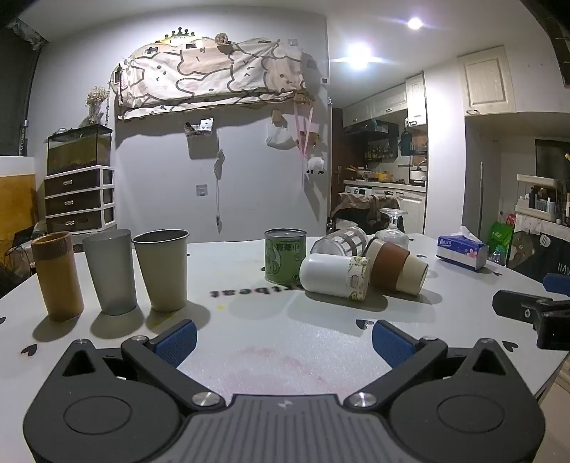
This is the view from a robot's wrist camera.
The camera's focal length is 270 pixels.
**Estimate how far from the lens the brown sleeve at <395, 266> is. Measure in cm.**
38.0 cm, roughly.

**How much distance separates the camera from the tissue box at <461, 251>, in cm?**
I'd say 50.7 cm.

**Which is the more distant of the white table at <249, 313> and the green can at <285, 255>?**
My answer is the green can.

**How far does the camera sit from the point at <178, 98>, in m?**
Around 1.008 m.

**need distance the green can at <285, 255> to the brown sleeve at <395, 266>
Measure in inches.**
My estimate is 6.9 in.

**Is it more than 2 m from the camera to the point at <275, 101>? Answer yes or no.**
no

